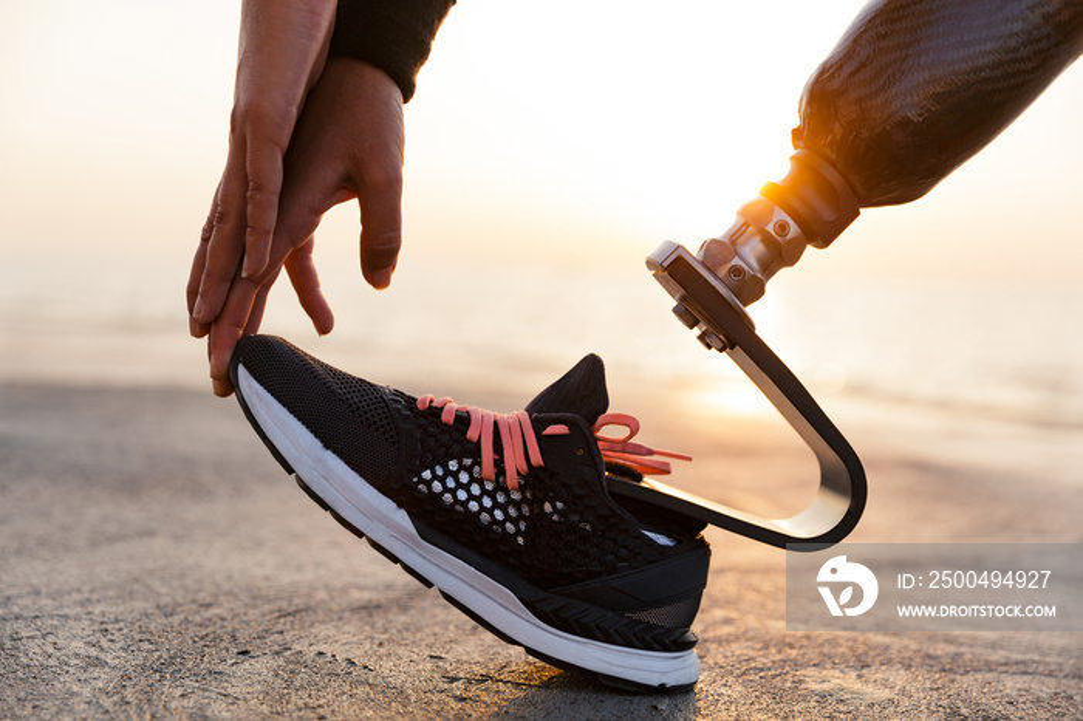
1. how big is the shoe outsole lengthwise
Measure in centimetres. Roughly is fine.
Approximately 28 centimeters.
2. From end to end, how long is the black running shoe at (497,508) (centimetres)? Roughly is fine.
Around 26 centimeters, longest side.
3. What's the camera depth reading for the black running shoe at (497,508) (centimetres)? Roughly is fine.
Somewhere near 59 centimeters.
